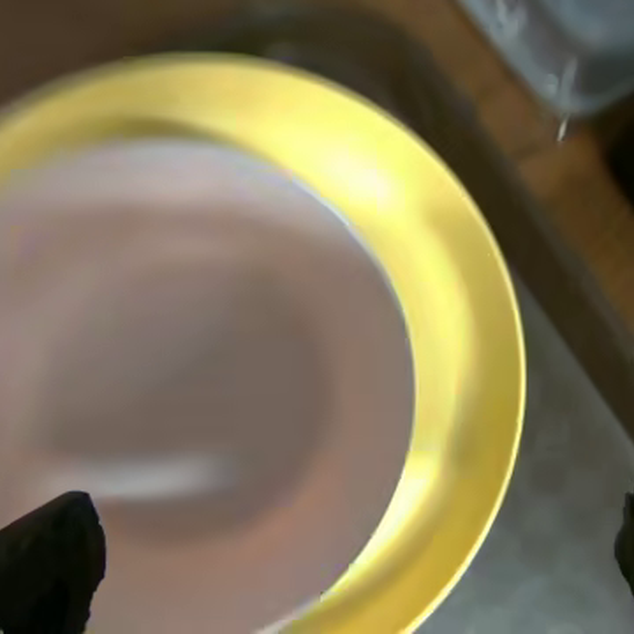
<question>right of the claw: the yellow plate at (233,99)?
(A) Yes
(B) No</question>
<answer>(B)</answer>
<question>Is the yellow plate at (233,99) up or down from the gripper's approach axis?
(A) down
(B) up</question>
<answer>(B)</answer>
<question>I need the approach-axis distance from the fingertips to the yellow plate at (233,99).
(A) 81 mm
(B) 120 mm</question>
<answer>(B)</answer>
